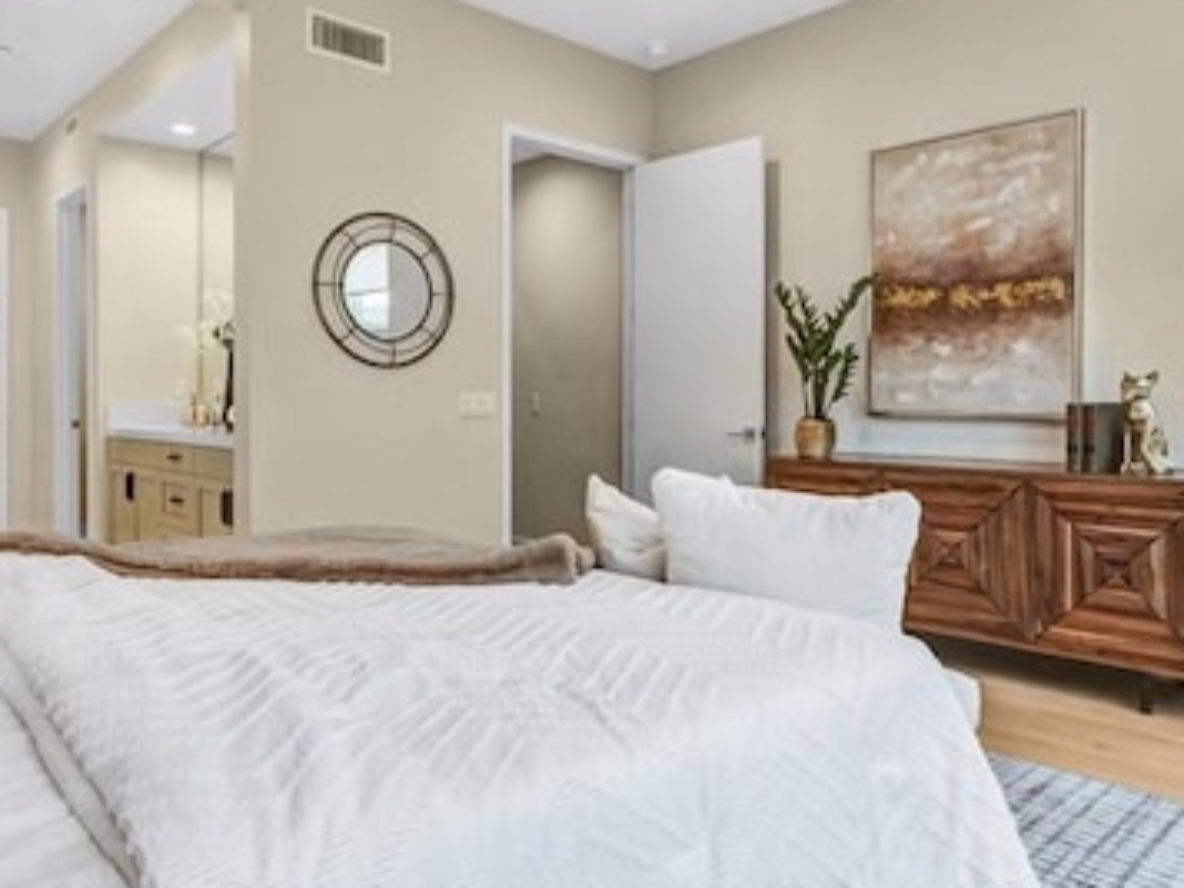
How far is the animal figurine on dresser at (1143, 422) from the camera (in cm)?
327.0
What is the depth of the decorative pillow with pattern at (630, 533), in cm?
208.0
